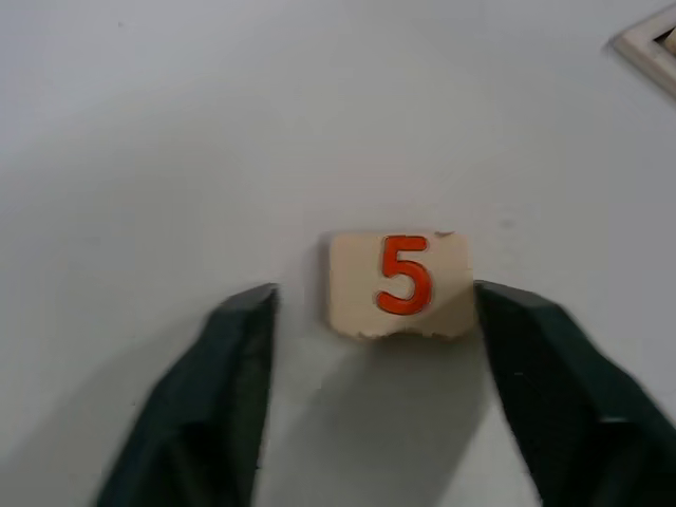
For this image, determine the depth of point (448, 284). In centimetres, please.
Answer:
Estimated at 10.3 cm.
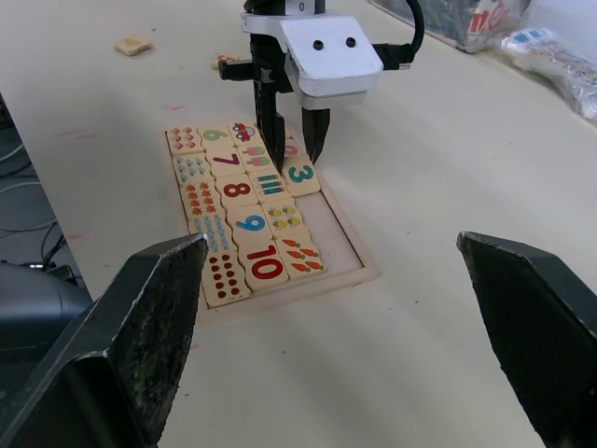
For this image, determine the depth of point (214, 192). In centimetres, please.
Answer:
Estimated at 28.8 cm.
